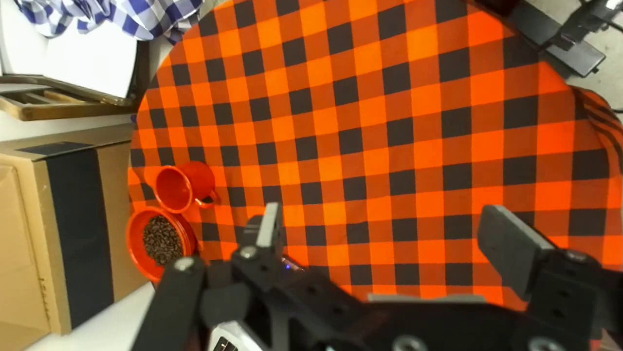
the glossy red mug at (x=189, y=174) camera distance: 65.3 cm.
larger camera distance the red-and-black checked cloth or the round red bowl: The round red bowl.
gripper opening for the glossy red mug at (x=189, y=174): 11.9 cm.
